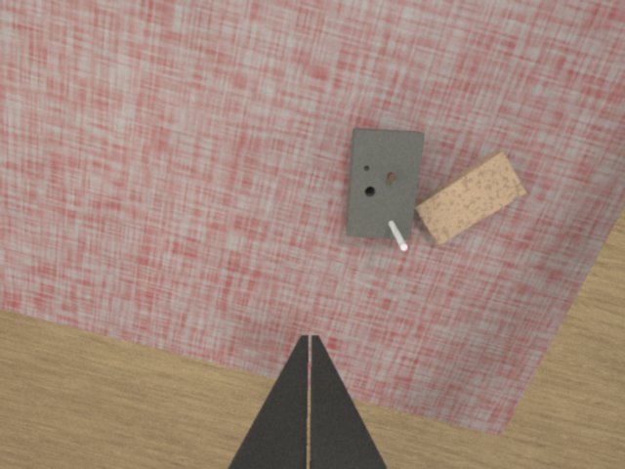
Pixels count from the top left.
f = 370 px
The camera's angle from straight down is 18 degrees.
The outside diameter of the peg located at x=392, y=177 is 5 mm.
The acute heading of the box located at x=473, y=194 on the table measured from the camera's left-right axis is 36 degrees.
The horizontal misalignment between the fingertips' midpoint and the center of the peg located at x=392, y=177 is 55 mm.
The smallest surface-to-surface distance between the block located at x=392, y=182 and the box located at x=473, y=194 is 4 mm.
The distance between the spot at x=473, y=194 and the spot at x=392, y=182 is 71 mm.
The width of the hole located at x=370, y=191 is 8 mm.
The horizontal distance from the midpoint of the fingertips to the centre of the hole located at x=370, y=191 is 37 mm.
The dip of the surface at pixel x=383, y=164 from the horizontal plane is 0 degrees.
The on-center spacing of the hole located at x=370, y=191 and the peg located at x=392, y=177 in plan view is 18 mm.
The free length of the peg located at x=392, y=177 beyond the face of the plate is 8 mm.
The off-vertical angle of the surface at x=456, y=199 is 90 degrees.
